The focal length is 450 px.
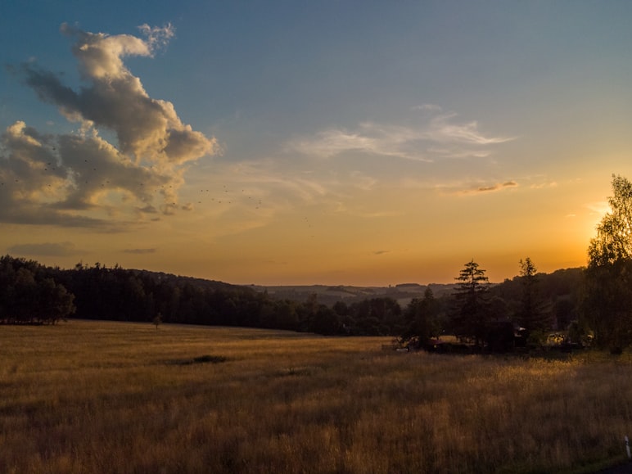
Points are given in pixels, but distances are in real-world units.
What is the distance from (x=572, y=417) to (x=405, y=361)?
73.0 ft

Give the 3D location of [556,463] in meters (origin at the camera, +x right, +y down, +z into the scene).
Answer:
(5.47, 5.17, 9.88)

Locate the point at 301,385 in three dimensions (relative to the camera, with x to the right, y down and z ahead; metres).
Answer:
(-0.68, 7.63, 23.20)

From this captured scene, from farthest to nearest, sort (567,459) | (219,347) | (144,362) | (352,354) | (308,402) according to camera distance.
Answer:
(219,347), (352,354), (144,362), (308,402), (567,459)

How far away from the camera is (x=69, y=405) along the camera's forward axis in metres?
19.1

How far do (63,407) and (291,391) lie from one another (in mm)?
9332

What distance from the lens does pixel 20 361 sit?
35.0 meters

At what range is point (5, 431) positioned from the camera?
1520 cm

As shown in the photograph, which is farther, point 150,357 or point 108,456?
point 150,357

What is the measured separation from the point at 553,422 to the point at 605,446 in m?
2.52

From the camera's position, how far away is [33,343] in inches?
1986

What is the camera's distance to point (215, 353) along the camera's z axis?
4482 centimetres

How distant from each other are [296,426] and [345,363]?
20963 millimetres

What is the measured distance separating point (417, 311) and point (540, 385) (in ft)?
123

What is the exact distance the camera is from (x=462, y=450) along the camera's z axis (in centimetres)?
1114

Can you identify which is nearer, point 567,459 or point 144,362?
point 567,459

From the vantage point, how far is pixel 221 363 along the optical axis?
121ft

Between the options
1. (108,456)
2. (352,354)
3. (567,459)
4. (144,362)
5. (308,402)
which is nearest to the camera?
(567,459)

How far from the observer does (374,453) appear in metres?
10.9

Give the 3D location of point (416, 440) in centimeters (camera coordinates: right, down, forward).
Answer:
(280, 565, 1235)

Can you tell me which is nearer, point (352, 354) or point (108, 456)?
point (108, 456)

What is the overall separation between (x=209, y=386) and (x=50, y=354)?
24.7 m

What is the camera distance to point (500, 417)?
574 inches
